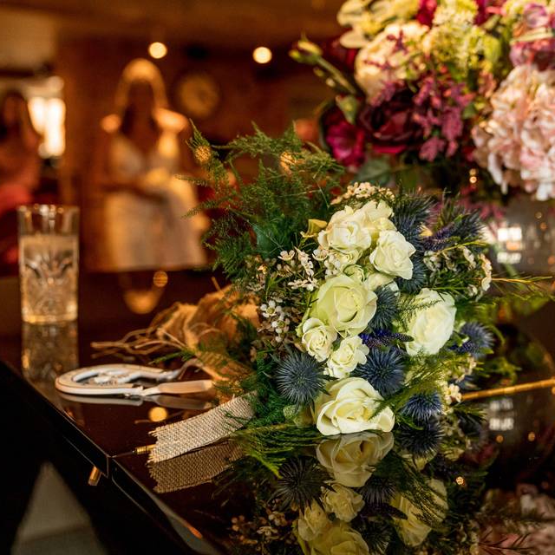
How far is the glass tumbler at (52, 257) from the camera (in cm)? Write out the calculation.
Endpoints: (48, 204), (48, 324)
True span ≈ 17.2 cm
Span in pixels = 324 - 204 = 120 px
Focal length ≈ 820 px
Depth = focal length × true span / span in pixels = 820 × 17.2 / 120 = 117.5 cm
